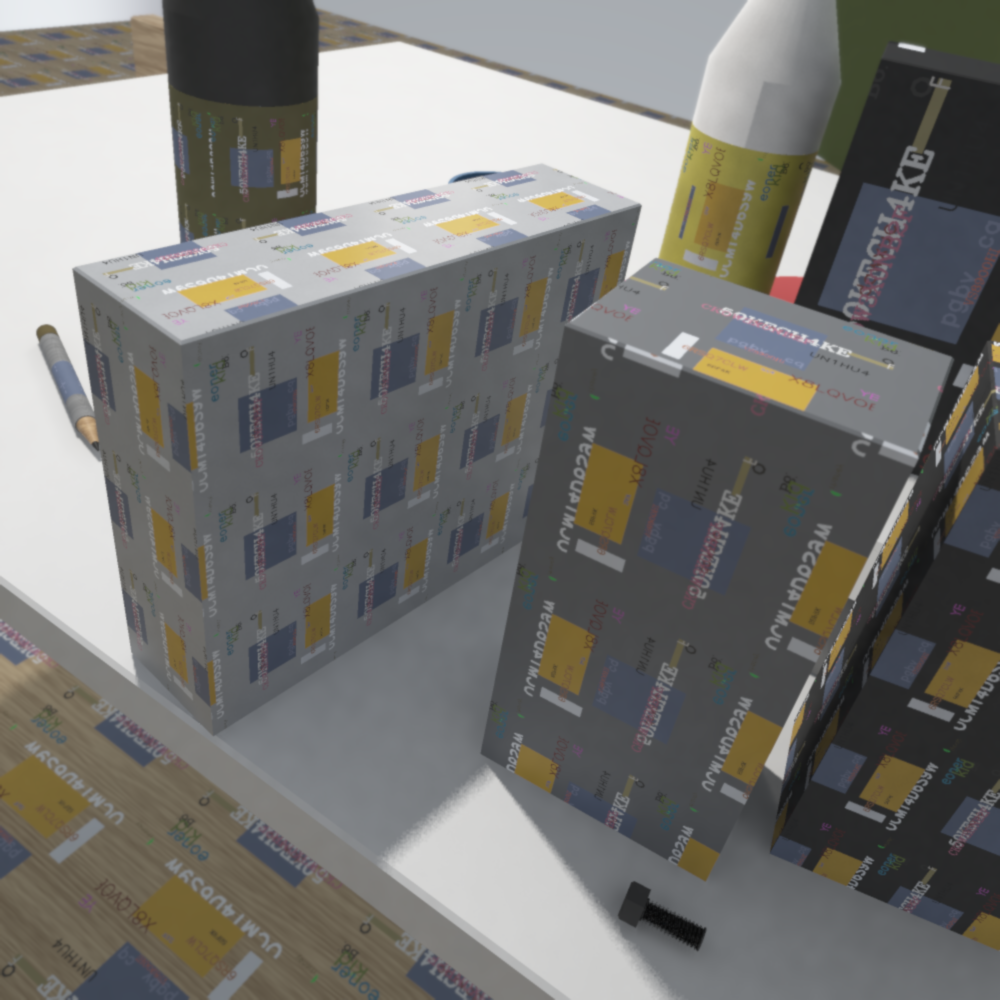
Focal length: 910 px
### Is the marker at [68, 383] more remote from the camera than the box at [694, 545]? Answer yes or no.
yes

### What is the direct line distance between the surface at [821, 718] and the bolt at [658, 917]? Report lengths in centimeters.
8.9

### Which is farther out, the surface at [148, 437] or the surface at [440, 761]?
surface at [440, 761]

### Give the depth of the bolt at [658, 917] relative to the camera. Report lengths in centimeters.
29.4

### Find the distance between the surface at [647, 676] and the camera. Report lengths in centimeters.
28.2

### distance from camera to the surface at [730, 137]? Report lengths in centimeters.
51.8

